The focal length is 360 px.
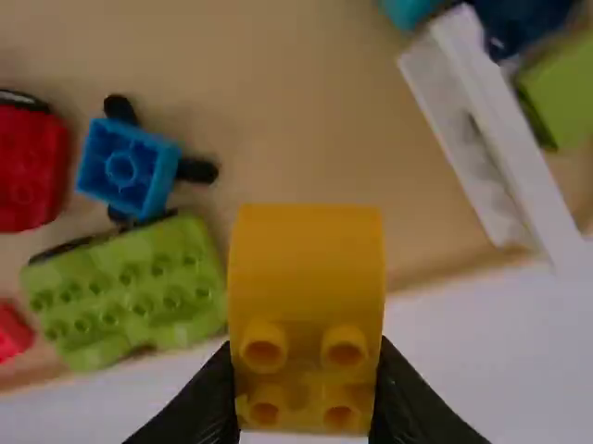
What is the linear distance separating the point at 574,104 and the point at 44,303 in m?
0.24

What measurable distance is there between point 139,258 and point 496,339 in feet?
0.61

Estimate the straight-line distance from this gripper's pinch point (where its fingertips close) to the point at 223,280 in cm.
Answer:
8.0

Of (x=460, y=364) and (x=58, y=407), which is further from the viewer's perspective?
(x=58, y=407)

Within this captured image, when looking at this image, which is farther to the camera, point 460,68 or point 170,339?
point 170,339

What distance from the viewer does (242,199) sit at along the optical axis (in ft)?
0.59

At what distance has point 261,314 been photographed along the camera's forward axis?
0.07 meters

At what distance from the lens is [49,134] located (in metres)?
0.16

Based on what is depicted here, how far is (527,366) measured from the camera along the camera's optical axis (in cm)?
19.4

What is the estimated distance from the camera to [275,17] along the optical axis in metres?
0.16

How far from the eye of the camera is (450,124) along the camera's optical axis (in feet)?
0.52

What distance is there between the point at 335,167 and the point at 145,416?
7.35 inches

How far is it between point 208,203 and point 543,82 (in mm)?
151

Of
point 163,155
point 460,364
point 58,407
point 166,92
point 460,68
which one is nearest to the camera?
point 460,68

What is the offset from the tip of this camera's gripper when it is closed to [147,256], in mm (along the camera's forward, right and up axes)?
(69, -72, 20)

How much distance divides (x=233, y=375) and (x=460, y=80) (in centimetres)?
11.8

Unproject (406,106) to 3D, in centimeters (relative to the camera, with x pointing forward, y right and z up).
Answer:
(16.5, 4.7, 5.4)

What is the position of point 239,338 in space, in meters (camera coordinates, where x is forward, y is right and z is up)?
(0.074, -0.013, -0.023)

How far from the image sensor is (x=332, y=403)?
78 millimetres

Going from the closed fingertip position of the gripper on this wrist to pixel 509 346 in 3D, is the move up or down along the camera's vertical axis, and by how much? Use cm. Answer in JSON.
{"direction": "down", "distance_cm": 3.0}

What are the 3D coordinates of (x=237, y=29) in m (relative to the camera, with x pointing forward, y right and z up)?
(0.163, -0.030, 0.089)

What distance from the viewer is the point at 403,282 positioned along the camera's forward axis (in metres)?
0.18

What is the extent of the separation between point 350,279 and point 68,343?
16.8 centimetres

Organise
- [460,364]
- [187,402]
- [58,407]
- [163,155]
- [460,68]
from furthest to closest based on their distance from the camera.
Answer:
1. [58,407]
2. [460,364]
3. [163,155]
4. [460,68]
5. [187,402]

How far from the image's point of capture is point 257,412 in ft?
0.27

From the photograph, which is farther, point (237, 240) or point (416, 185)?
point (416, 185)

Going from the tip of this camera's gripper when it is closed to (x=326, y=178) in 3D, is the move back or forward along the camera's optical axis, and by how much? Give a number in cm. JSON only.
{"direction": "forward", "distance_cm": 8.0}
